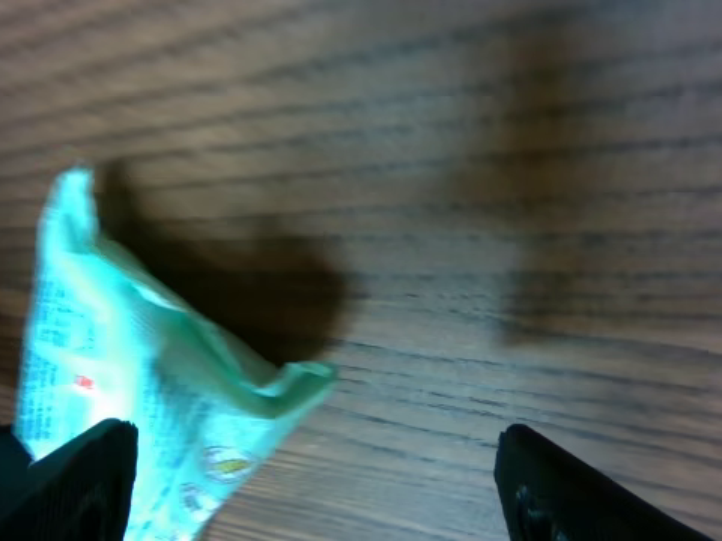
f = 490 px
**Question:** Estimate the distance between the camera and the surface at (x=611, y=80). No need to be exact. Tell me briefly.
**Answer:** 9 centimeters from the camera.

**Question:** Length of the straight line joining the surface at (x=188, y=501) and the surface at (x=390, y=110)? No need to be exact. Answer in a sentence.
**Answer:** I get 10 centimeters.

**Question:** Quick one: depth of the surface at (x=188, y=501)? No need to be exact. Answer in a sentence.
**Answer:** It's 12 centimeters away.

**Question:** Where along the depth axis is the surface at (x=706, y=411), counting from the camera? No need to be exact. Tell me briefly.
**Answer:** Approximately 11 centimeters.

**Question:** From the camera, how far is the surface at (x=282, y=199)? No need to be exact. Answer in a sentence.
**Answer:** It's roughly 11 centimeters from the lens.

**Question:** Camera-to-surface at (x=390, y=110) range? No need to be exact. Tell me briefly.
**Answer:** Depth: 10 centimeters.

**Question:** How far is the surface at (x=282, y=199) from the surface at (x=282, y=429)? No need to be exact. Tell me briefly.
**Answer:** Roughly 5 centimeters.

